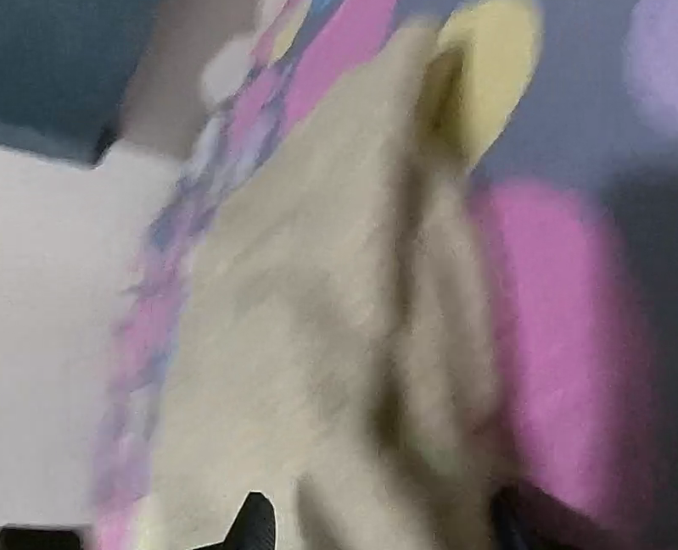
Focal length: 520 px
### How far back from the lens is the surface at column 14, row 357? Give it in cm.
~110.8 centimeters.

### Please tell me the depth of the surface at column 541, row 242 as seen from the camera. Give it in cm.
~11.9 centimeters.

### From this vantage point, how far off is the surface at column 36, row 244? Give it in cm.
~104.5 centimeters.

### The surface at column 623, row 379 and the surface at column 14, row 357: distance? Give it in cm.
~133.8 centimeters.

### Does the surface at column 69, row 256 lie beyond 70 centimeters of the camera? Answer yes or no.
Yes.

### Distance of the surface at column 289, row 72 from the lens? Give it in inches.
~16.3 inches.

